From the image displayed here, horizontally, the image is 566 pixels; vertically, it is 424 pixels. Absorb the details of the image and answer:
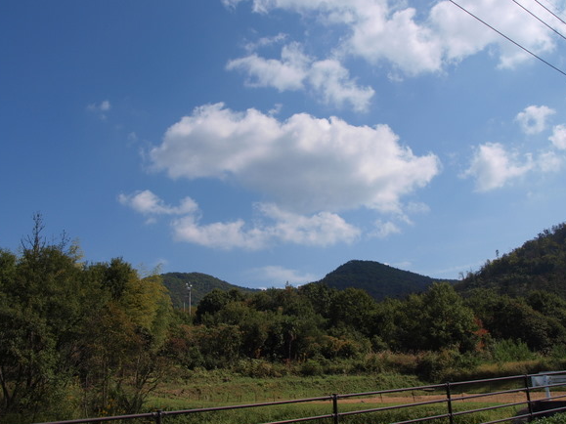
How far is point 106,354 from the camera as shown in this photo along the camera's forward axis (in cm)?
2086

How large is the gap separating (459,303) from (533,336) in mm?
8715

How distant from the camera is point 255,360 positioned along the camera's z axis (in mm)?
49031

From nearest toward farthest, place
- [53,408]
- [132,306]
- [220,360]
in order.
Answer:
[53,408], [132,306], [220,360]

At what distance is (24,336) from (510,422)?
17719mm

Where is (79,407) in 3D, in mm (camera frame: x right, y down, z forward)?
(-8681, 8377, 19965)

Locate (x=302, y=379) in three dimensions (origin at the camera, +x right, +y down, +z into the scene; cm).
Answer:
(176, 1513, 4224)

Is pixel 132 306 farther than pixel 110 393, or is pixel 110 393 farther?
pixel 132 306

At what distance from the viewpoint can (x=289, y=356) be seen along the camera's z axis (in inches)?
2106

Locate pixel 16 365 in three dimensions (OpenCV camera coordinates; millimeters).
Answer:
(-10742, 6207, 18799)

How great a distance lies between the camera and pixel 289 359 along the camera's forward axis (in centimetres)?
5240

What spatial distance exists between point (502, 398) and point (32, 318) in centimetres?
2558

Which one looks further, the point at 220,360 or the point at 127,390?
the point at 220,360

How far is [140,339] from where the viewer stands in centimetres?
2227

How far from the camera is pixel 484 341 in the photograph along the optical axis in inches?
2100

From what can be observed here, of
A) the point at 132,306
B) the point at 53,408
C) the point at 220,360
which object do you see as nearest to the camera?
the point at 53,408

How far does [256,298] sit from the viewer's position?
79830 mm

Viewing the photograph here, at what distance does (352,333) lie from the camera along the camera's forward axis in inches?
2309

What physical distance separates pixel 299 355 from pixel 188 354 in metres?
12.5

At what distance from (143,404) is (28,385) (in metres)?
5.75

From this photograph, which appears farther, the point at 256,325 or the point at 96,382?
the point at 256,325

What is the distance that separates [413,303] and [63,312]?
49.0 meters

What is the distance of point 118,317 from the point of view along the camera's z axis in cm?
2163
